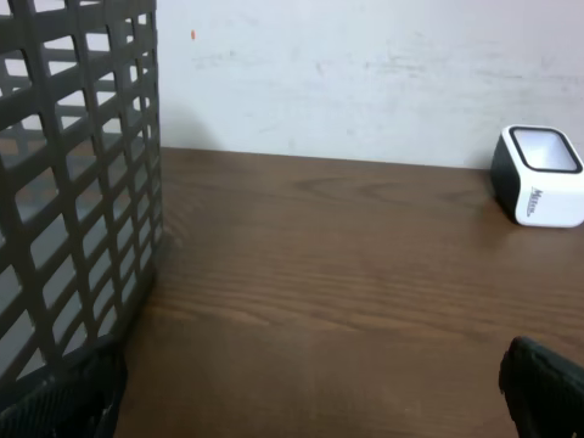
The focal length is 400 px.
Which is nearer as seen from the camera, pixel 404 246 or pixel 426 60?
pixel 404 246

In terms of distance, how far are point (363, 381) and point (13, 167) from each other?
9.52 inches

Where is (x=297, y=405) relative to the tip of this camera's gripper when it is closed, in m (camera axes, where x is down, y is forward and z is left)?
(0.091, 0.168, 0.000)

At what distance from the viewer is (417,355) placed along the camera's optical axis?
0.298m

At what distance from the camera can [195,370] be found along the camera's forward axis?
0.938 ft

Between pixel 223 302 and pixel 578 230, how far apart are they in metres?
0.423

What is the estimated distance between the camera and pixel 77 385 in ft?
0.277

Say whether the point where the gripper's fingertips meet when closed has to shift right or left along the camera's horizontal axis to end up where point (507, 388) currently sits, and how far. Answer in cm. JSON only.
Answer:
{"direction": "right", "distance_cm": 4.8}

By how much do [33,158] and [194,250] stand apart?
25.7 cm

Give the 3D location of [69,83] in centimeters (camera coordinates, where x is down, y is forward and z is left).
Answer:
(-6.0, 17.7, 9.7)

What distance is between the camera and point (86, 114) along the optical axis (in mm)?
197

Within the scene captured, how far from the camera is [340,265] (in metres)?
0.391

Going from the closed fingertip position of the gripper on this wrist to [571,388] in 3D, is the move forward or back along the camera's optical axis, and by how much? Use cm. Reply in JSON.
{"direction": "back", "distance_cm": 2.7}

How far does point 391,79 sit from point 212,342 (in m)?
0.431

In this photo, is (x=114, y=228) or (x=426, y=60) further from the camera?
(x=426, y=60)

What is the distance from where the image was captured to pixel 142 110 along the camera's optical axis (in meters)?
0.271

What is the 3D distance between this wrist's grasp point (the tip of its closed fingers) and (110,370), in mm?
48

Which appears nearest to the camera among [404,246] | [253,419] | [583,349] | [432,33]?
[253,419]

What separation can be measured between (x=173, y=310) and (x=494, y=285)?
29.6 cm

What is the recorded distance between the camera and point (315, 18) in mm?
525

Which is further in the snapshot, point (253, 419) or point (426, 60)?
point (426, 60)

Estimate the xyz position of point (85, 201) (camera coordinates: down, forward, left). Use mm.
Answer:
(-9, 214, 109)

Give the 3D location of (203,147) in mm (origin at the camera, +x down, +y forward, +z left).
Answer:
(-113, 635, 139)

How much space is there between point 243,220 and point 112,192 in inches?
9.07

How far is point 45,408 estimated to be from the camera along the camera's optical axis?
0.247 ft

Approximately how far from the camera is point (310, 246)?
0.416 m

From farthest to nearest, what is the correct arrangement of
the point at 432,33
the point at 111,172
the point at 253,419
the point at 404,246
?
the point at 432,33, the point at 404,246, the point at 253,419, the point at 111,172
